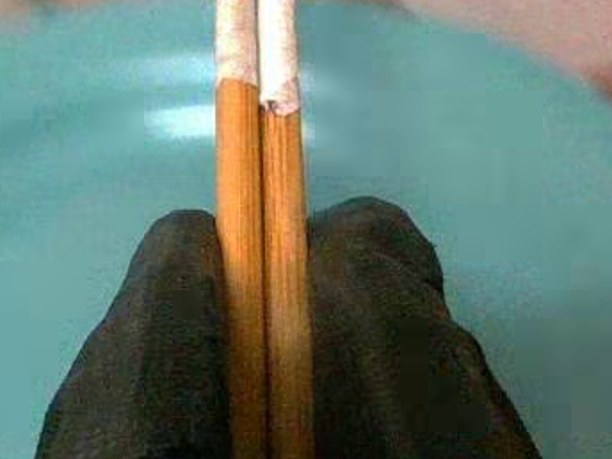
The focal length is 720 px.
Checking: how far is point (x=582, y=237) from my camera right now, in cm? Roughly 16.2 cm.
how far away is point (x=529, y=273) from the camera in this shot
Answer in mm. Roughly 163 mm.
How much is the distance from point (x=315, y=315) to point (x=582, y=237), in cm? Roughly 10.1 cm.
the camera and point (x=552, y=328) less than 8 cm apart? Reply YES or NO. NO.
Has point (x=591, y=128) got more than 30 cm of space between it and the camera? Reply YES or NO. NO.
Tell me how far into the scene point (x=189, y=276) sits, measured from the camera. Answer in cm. Roughly 7.6 cm.
